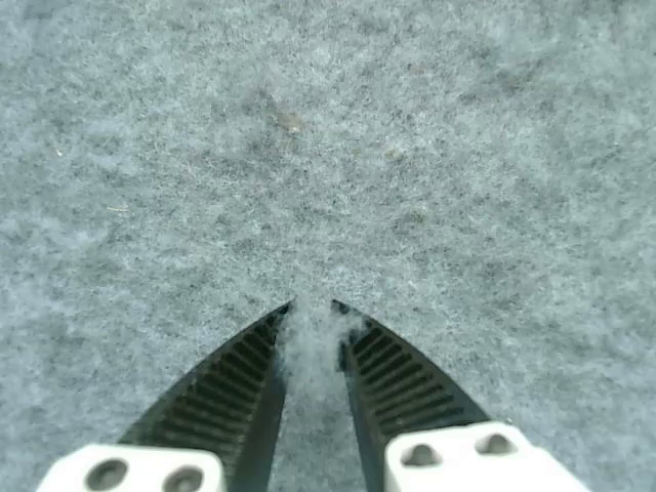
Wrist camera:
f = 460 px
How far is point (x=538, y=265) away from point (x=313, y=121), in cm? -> 8.1
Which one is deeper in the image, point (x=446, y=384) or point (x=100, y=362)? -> point (x=100, y=362)
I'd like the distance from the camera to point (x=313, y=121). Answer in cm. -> 14.5
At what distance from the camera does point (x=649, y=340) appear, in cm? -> 13.6
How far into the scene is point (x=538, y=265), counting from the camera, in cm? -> 13.9
